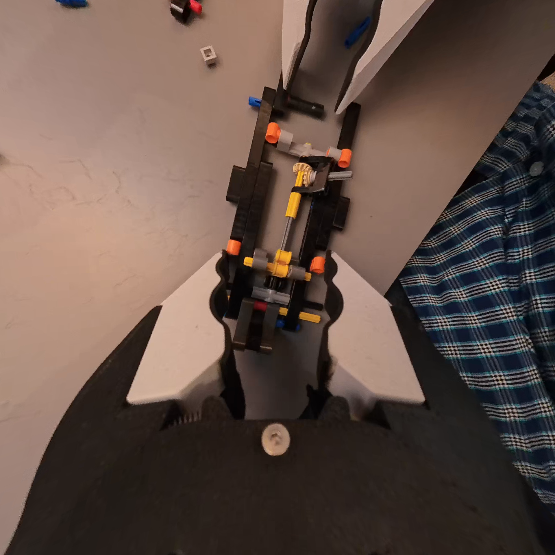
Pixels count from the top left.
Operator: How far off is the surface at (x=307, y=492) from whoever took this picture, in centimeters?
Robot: Looks like 4.2 cm.
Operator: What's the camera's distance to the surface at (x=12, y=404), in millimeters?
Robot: 137 mm, roughly.
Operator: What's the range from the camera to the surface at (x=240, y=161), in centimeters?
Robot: I'd say 15.5 cm.
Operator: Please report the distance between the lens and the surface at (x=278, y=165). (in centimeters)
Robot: Maybe 15.8 cm.
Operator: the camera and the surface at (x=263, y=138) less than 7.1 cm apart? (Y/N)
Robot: N.
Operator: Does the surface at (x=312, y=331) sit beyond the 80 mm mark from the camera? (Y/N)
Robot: Y.
